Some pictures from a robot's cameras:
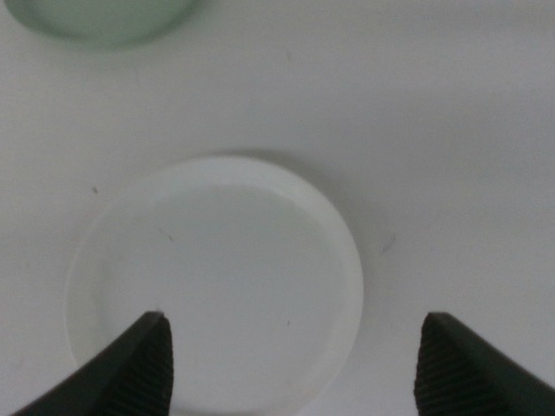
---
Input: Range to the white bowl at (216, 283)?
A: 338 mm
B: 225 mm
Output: A
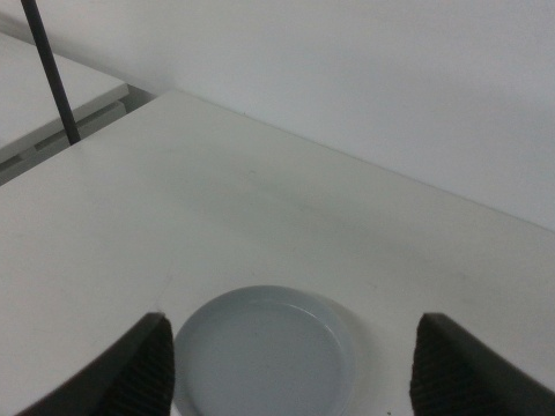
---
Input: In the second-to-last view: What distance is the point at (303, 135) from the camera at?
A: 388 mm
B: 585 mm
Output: A
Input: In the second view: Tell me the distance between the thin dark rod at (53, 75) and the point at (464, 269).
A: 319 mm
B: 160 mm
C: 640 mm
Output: C
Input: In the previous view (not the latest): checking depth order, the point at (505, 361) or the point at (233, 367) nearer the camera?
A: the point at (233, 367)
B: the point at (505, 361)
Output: B
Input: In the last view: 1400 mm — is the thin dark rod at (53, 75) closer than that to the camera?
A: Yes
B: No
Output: A
